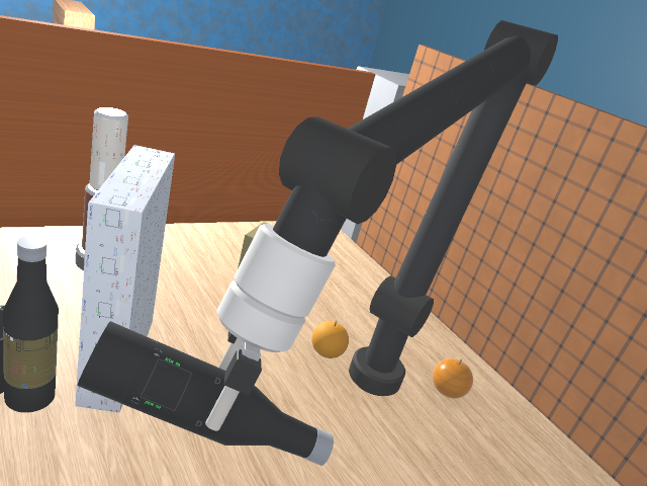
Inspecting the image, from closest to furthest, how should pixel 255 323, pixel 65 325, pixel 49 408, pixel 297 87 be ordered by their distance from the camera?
1. pixel 255 323
2. pixel 49 408
3. pixel 65 325
4. pixel 297 87

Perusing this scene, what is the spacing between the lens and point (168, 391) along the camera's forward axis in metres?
0.455

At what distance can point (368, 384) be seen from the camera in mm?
870

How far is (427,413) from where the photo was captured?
0.874 metres

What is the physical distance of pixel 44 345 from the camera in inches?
25.30

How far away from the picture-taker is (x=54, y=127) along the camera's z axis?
3.227 feet

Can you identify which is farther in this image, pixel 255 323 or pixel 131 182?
pixel 131 182

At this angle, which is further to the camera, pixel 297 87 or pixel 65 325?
pixel 297 87

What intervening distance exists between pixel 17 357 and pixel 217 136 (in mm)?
656

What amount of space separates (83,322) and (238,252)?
54.3cm

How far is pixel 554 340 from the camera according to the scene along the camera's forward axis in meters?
1.072

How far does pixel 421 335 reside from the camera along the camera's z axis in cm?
106.9

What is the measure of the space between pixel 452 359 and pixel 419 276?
0.631 feet

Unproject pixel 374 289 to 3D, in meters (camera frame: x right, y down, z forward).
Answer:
(0.109, 0.099, 1.184)

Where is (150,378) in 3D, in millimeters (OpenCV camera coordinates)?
(-145, 113, 452)

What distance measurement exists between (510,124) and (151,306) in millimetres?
787

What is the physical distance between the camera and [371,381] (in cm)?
86.6
